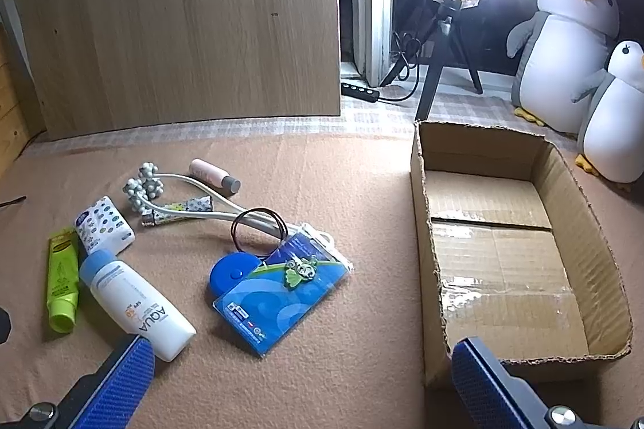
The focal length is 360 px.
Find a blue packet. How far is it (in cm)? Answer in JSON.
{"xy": [300, 272], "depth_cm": 29.6}
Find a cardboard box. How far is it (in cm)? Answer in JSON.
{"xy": [517, 264], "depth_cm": 29.3}
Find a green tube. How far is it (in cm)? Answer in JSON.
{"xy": [62, 250], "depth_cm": 34.3}
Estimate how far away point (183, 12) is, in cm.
40.9
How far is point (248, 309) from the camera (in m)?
0.28
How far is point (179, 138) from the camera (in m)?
0.49
